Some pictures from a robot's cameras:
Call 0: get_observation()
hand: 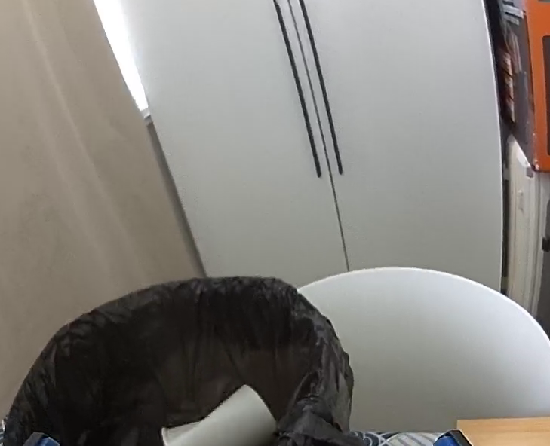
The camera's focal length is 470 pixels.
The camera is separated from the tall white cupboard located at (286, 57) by 1214 millimeters.
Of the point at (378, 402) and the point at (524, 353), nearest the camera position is the point at (524, 353).
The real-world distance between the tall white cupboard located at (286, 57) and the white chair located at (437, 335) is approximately 932 millimeters.
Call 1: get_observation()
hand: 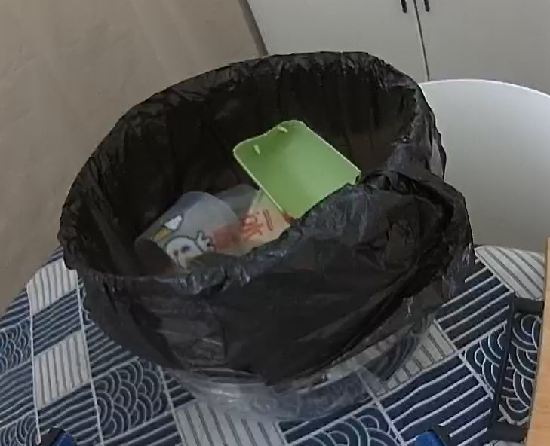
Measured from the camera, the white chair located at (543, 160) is 434 millimeters away.
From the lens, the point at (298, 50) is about 1415 millimeters away.
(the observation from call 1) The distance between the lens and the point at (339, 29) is 1305 millimeters.
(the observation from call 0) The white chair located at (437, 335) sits 498 millimeters from the camera.
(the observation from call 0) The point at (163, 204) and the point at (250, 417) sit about 1134 millimeters from each other.
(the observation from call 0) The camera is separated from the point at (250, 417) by 359 millimeters.
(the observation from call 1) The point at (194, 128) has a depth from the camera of 382 millimeters.
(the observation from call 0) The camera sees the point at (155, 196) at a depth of 1387 millimeters.
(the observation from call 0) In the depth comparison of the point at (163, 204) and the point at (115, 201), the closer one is the point at (115, 201).
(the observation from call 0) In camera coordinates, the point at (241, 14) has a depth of 1181 millimeters.
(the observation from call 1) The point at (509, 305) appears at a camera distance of 339 millimeters.
